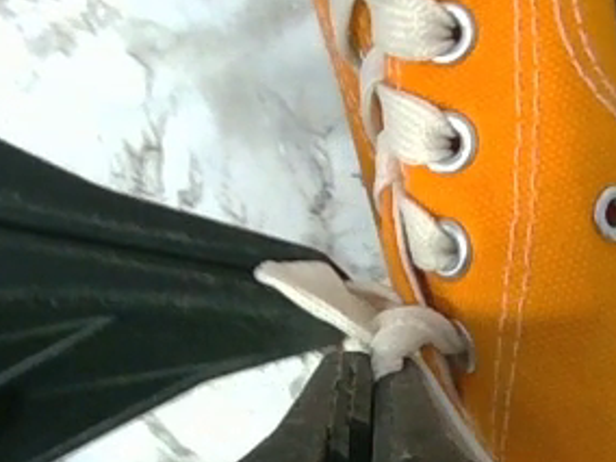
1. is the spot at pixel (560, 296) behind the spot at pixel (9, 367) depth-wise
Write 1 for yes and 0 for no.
0
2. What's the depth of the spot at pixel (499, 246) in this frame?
Approximately 14.2 cm.
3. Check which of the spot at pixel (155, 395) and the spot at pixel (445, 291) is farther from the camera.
The spot at pixel (155, 395).
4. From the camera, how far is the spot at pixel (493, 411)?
Approximately 14.5 cm.
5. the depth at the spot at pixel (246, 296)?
Approximately 15.2 cm.
